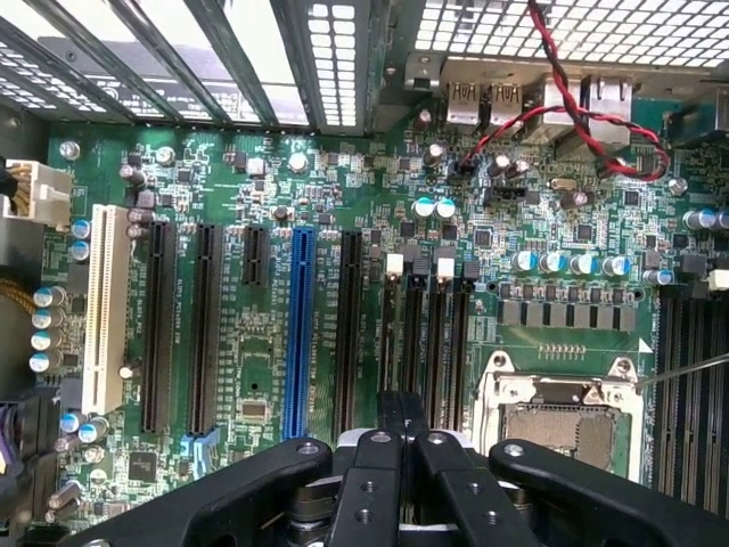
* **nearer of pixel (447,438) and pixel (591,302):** pixel (447,438)
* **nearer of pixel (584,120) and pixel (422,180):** pixel (584,120)
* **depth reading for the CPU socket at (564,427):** 197mm
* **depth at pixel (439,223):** 199mm
